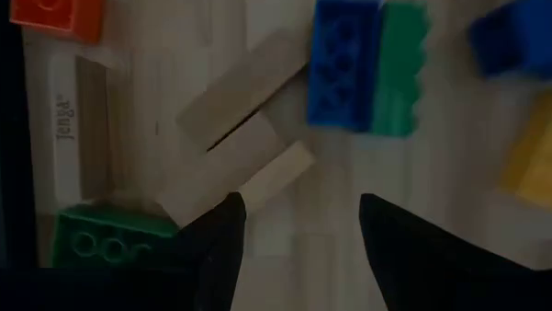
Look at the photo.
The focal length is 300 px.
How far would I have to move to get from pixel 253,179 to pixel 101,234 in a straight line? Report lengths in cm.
About 8.6 centimetres.

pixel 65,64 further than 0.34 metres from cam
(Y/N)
N.

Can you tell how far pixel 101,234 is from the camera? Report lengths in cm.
About 15.8 centimetres.

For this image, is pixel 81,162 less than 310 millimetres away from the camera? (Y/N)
Y.

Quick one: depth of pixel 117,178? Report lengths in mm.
About 179 millimetres.

